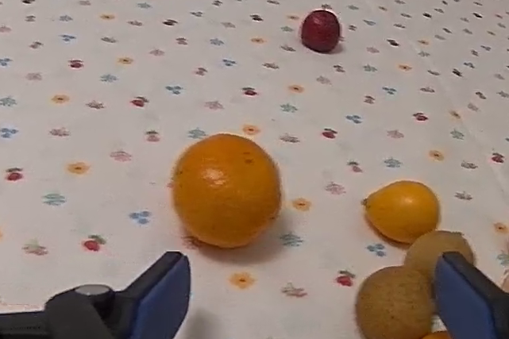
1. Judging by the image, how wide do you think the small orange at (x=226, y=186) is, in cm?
About 3.6cm, judging by the image.
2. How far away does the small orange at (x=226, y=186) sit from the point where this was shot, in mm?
186mm or so.
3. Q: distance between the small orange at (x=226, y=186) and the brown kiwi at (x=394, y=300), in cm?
Roughly 6.3cm in a straight line.
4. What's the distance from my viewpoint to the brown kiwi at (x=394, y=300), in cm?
Depth: 17.3cm.
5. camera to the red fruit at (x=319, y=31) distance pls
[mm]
That's 335mm.
